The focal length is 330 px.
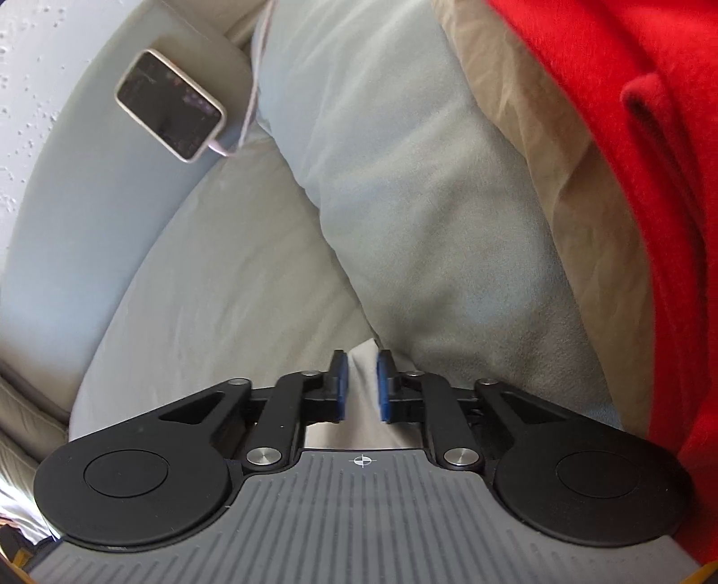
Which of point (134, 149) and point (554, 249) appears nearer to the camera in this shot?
point (554, 249)

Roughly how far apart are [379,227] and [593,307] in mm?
100

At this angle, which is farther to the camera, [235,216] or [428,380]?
[235,216]

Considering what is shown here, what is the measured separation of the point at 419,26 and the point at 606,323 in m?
0.146

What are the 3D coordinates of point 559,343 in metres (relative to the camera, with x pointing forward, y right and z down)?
(0.085, 0.056, 0.017)

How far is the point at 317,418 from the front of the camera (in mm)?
90

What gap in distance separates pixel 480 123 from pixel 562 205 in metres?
0.049

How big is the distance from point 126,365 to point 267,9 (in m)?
0.462

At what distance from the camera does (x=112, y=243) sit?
1.244 ft

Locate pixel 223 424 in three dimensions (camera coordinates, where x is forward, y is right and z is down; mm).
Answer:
(68, -33, 32)

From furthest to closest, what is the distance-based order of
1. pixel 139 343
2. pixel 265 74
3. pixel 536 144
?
pixel 139 343
pixel 265 74
pixel 536 144

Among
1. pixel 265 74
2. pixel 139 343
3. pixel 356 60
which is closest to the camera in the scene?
pixel 356 60

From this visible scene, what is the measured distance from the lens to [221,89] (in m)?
0.312

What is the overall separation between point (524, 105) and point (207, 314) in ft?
0.859

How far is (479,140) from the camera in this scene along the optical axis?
104mm

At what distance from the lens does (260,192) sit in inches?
10.99

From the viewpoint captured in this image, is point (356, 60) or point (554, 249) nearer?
point (554, 249)

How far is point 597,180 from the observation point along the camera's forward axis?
0.200ft

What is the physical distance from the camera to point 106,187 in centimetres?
33.8

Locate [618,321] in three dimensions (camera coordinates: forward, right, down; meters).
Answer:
(0.062, 0.059, 0.009)

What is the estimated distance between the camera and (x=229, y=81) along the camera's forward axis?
0.312 m

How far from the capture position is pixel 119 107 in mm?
291

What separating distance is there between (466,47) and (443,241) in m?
0.077
